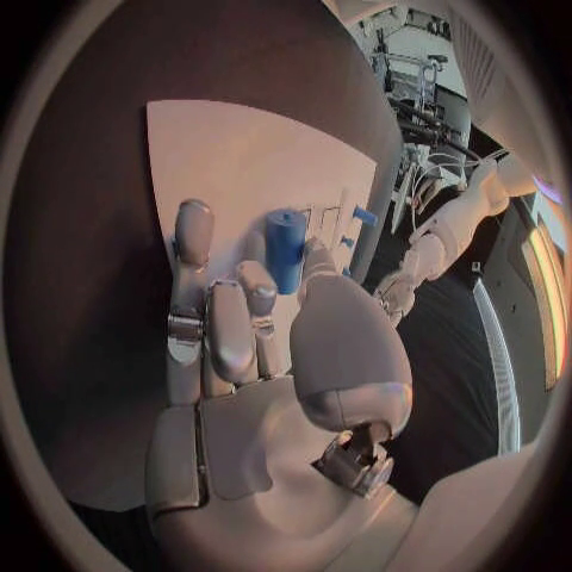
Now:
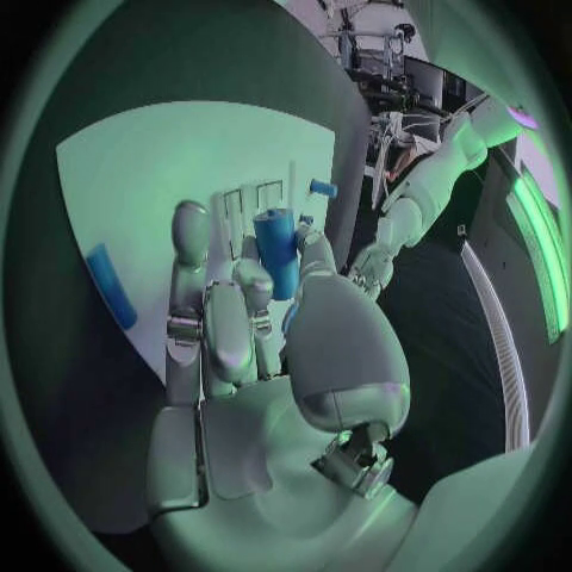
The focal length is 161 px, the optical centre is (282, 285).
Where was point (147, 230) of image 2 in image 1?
[230, 229]
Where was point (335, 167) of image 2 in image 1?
[372, 195]
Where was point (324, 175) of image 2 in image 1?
[362, 201]
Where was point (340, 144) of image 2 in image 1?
[379, 175]
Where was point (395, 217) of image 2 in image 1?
[420, 251]
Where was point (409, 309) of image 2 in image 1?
[418, 338]
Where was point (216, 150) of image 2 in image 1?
[296, 169]
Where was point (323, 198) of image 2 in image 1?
[359, 222]
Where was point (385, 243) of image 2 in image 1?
[409, 274]
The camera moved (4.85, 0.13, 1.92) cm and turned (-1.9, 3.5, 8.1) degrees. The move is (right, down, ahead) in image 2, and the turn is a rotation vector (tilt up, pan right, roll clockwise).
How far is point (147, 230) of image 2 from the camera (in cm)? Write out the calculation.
Match in image 1: (230, 229)
Lens distortion: too large to triangulate
Depth ≈ 9.0 cm
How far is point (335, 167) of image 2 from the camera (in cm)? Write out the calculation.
Match in image 1: (372, 195)
Lens distortion: too large to triangulate
Depth ≈ 31.4 cm
